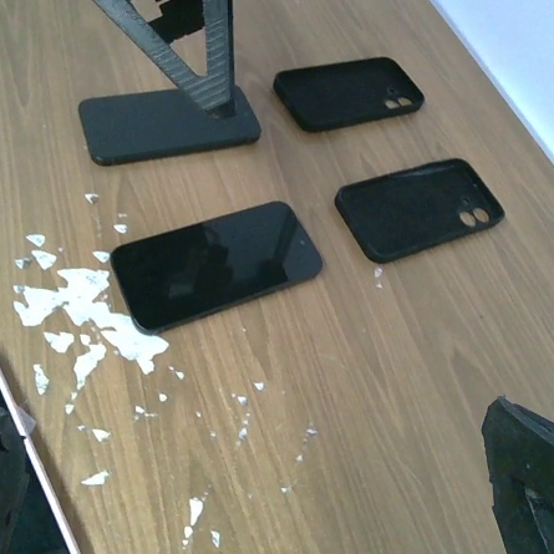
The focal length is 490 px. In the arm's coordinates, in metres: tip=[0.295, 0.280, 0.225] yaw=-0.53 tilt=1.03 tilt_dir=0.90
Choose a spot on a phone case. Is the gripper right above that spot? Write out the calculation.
Phone case: pixel (401, 213)
Going straight down, the gripper lands at: (172, 521)
Gap right in the image ≈ 0.177 m
Gap up in the image ≈ 0.237 m
Image right, in the arm's axes = (cos(yaw), sin(yaw)) = (cos(-0.53), sin(-0.53)) = (0.863, -0.506)
Image up, in the arm's axes = (-sin(yaw), cos(yaw)) = (0.506, 0.863)
Move = gap right * image right + gap up * image up = 0.177 * (0.863, -0.506) + 0.237 * (0.506, 0.863) = (0.273, 0.115) m
New position = tip + move = (0.295, 0.280) + (0.273, 0.115) = (0.568, 0.395) m
Distance to move = sqrt(0.273^2 + 0.115^2) = 0.296 m
Lined up (within 0.02 m)? 0.296 >= 0.02, so no
